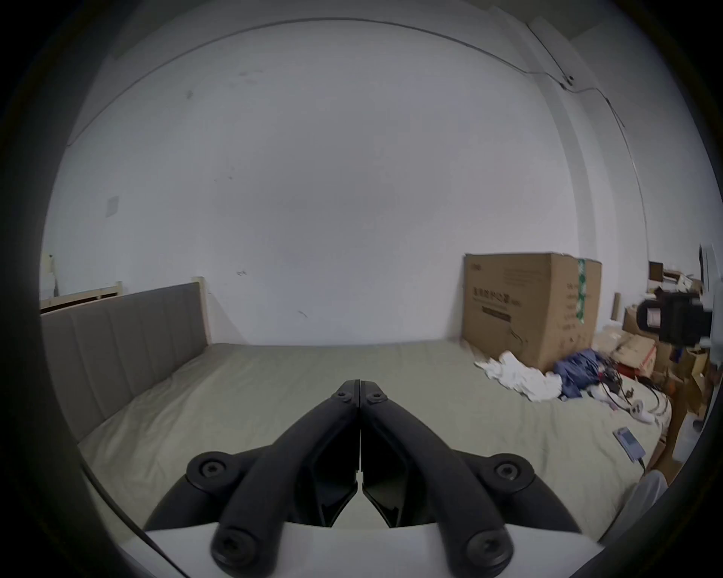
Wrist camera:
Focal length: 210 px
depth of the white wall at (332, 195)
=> The camera is 1037 millimeters from the white wall at (332, 195).
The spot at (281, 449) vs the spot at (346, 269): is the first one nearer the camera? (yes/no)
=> Yes
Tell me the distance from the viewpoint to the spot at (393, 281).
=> About 1125 millimeters.
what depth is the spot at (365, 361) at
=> 917 millimeters or so.
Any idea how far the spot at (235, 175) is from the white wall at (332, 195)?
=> About 584 millimeters, straight-line.
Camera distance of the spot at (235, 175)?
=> 958 millimeters from the camera.
